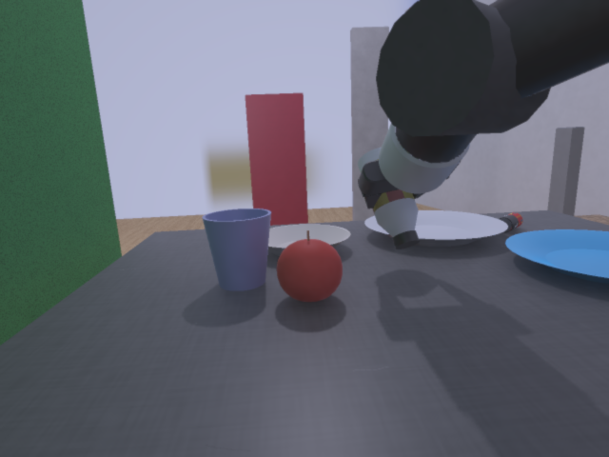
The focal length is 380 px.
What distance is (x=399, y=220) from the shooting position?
452 mm

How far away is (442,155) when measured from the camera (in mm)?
320

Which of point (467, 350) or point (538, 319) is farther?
point (538, 319)

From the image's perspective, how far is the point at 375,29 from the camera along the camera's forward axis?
1784 millimetres

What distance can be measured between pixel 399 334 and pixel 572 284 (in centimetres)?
22.8

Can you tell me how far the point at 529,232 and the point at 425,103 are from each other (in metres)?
0.387

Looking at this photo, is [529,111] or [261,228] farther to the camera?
[261,228]

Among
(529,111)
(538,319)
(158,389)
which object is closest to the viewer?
(158,389)

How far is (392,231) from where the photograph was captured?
460 mm

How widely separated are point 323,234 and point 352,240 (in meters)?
0.049

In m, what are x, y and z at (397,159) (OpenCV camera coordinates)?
(0.085, -0.064, 0.348)

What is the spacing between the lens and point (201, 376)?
27.0 cm

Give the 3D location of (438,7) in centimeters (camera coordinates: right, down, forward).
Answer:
(8.3, -13.8, 23.6)

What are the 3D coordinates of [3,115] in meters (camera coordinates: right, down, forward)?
(-0.358, -0.134, 0.450)

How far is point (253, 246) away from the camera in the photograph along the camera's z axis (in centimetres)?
41.2

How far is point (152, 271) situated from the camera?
0.503 m

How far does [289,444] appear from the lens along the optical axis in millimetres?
206

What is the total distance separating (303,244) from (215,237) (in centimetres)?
10.0

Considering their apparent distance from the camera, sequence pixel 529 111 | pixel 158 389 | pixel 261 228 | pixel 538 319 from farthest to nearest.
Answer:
pixel 261 228, pixel 538 319, pixel 529 111, pixel 158 389

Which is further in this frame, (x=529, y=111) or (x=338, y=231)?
(x=338, y=231)

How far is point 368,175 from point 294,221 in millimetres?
1914

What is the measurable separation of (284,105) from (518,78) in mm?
2017

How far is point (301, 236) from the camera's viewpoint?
62.2cm
